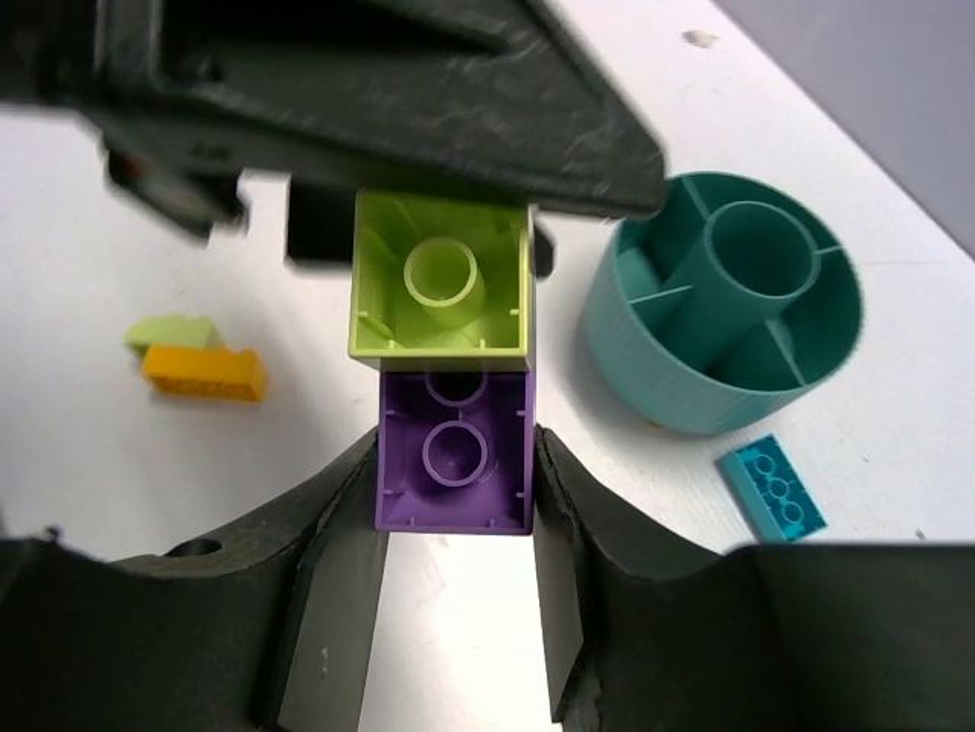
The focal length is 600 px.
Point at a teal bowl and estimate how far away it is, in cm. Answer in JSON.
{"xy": [671, 383], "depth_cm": 32.8}
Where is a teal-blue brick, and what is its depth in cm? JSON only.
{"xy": [777, 491], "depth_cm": 37.3}
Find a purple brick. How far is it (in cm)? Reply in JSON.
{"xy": [454, 452], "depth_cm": 12.6}
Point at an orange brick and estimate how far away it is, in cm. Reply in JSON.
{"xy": [203, 374], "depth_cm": 34.6}
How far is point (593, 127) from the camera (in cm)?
9.5
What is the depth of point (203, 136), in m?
0.078
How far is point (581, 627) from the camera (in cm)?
7.1
